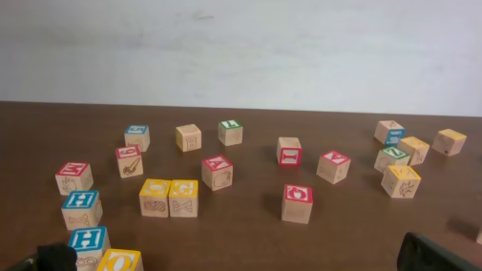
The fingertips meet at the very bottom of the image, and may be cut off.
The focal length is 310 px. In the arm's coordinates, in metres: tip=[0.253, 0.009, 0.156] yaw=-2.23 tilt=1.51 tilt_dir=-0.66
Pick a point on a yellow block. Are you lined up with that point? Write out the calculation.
Yellow block: at (156, 187)
Going straight down, the gripper lands: below the image
Offset right in the image ≈ -0.074 m
Offset up in the image ≈ 0.212 m
Image right, in the arm's axes = (cos(yaw), sin(yaw)) = (cos(-2.23), sin(-2.23)) = (-0.612, -0.790)
Image up, in the arm's axes = (-sin(yaw), cos(yaw)) = (0.790, -0.612)
Move = offset right · image right + offset up · image up = -0.074 · (-0.612, -0.790) + 0.212 · (0.790, -0.612) = (0.213, -0.071) m
New position = tip + move = (0.253, 0.009) + (0.213, -0.071) = (0.466, -0.062) m
Length of the move = √(0.213² + (-0.071)²) = 0.225 m
Lined up (within 0.02 m)? 0.225 ≥ 0.02, so no
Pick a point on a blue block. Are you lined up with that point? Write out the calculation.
Blue block: at (86, 238)
Going straight down, the gripper lands: below the image
Offset right in the image ≈ -0.119 m
Offset up in the image ≈ 0.132 m
Image right, in the arm's axes = (cos(yaw), sin(yaw)) = (cos(-2.23), sin(-2.23)) = (-0.612, -0.790)
Image up, in the arm's axes = (-sin(yaw), cos(yaw)) = (0.790, -0.612)
Move = offset right · image right + offset up · image up = -0.119 · (-0.612, -0.790) + 0.132 · (0.790, -0.612) = (0.177, 0.013) m
New position = tip + move = (0.253, 0.009) + (0.177, 0.013) = (0.430, 0.022) m
Length of the move = √(0.177² + 0.013²) = 0.177 m
Lined up (within 0.02 m)? 0.177 ≥ 0.02, so no
